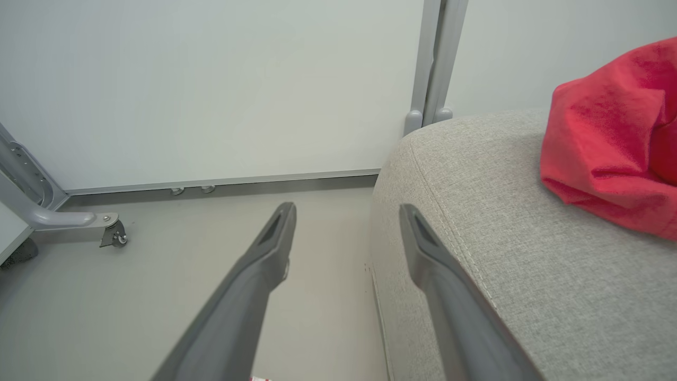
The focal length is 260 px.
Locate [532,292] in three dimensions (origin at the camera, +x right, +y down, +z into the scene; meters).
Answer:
(0.120, 0.063, 0.158)

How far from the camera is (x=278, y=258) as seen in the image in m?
0.086

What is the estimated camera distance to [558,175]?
0.605 feet

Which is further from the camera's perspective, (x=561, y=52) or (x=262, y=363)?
(x=561, y=52)

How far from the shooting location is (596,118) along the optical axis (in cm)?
16.7

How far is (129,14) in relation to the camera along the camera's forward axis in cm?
43.8

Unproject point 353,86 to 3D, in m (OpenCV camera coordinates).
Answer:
(0.033, -0.220, 0.549)

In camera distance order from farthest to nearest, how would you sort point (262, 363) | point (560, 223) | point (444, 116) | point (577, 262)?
point (444, 116) → point (262, 363) → point (560, 223) → point (577, 262)

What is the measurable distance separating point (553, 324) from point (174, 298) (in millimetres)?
612

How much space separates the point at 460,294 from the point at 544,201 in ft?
0.603

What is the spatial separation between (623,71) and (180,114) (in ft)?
2.225

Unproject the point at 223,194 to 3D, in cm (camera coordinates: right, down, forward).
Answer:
(-33.5, 1.1, 75.6)

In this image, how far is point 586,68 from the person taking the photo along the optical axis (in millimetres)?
539

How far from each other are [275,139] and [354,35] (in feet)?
0.926

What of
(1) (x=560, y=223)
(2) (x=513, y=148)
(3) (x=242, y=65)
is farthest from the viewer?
(3) (x=242, y=65)

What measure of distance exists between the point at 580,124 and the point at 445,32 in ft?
1.359

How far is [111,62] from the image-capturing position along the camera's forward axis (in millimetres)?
488

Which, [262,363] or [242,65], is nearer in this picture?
[262,363]

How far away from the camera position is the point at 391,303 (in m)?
0.282

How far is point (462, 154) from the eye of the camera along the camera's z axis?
266mm

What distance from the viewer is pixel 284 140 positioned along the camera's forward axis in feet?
2.042

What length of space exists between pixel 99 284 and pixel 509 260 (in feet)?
2.507

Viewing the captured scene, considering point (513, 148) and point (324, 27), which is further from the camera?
point (324, 27)
